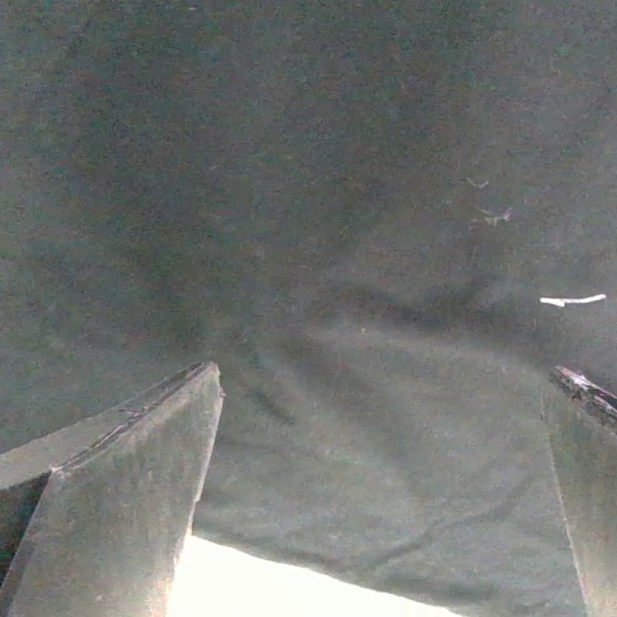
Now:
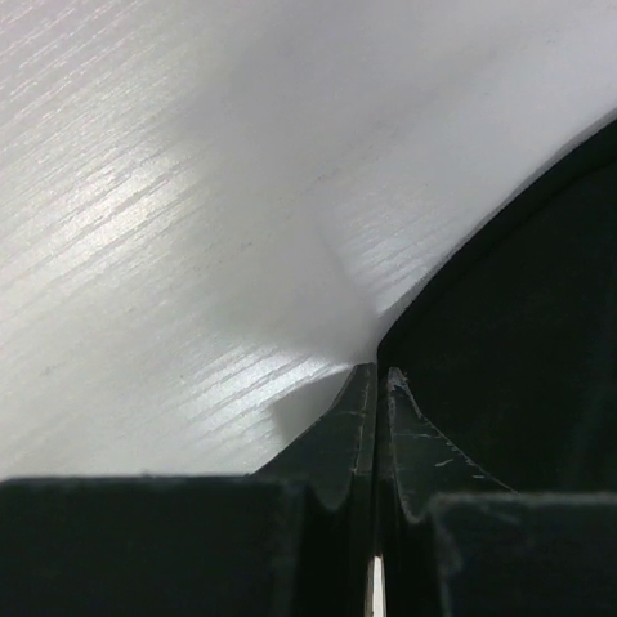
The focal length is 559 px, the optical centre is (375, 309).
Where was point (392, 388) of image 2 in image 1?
on the gripper
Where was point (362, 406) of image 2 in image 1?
on the gripper
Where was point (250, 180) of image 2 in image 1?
out of view
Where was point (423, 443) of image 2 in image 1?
on the gripper
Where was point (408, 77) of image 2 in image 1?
out of view
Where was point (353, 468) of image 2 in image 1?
on the gripper
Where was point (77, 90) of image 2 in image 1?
out of view
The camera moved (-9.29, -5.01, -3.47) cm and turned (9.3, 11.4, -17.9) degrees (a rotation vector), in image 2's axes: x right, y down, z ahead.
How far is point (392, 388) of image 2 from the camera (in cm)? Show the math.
In image 1: it moves with the camera, so can't triangulate
Depth by eye ≈ 12.2 cm
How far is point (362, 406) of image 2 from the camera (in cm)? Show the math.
In image 1: it moves with the camera, so can't triangulate
Depth by eye ≈ 11.0 cm
